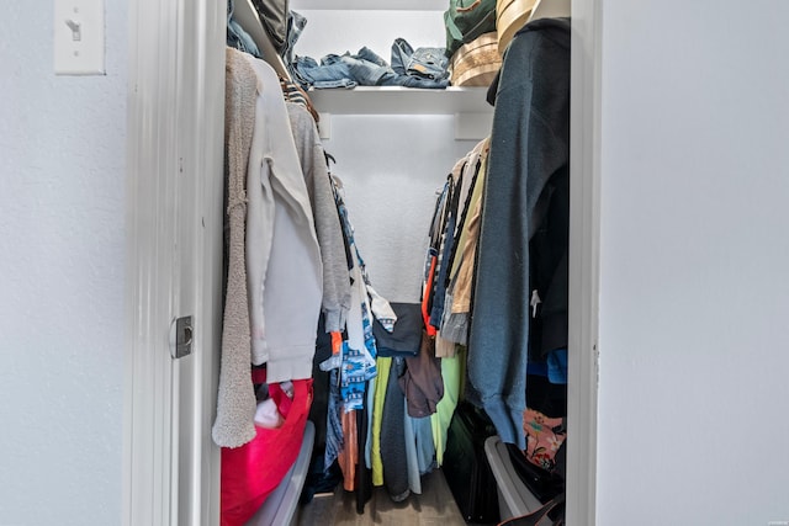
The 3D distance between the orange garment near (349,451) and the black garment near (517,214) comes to 3.1 feet.
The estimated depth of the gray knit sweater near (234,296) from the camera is 2.1 feet.
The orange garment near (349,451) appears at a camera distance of 4.0 feet.
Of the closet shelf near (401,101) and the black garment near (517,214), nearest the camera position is the black garment.
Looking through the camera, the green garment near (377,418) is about 4.0 feet away.
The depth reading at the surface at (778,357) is 1.5 feet.
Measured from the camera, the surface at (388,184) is 5.1 feet away.
